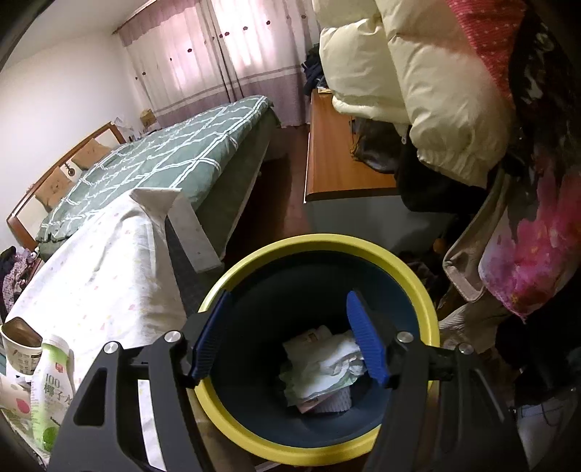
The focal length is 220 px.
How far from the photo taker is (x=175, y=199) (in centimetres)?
40.0

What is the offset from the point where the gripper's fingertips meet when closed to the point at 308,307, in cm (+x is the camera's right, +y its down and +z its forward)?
(2.7, 6.0, 17.1)

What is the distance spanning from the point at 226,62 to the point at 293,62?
0.820 metres

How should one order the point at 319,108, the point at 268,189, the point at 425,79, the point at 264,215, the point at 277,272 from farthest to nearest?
the point at 268,189 → the point at 264,215 → the point at 319,108 → the point at 277,272 → the point at 425,79

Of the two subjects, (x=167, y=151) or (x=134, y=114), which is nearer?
(x=167, y=151)

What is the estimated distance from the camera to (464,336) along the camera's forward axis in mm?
241

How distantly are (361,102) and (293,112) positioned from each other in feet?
8.363

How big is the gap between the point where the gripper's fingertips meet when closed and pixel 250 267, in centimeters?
12.7

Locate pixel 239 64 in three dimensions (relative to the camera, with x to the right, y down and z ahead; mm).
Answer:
(-583, -2096, 2051)

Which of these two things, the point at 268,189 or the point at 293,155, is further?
the point at 293,155

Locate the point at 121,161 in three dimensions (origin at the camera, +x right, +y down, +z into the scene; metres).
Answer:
(-1.567, -0.715, 1.571)

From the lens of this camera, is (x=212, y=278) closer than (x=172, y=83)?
Yes

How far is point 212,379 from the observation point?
178 millimetres

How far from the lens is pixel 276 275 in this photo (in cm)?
26.5

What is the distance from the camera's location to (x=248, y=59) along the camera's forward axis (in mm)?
2007

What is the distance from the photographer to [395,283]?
0.204 meters

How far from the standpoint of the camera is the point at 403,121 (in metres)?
0.186

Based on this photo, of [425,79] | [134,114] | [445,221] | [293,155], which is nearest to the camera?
[425,79]

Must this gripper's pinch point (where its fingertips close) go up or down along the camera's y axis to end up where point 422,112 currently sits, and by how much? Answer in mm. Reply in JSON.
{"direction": "up", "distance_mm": 136}

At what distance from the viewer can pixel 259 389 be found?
0.250 m

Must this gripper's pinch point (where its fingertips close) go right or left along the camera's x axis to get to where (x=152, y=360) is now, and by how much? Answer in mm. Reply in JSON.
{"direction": "left", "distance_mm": 47}

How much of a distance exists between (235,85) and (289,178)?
159.4 cm

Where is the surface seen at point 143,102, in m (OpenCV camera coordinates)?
(-2.157, -2.015, 2.352)

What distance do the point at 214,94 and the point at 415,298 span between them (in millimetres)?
3041

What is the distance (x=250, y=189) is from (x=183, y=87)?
2.285m

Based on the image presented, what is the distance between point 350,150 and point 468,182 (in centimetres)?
53.8

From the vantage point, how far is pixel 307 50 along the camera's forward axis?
1874 mm
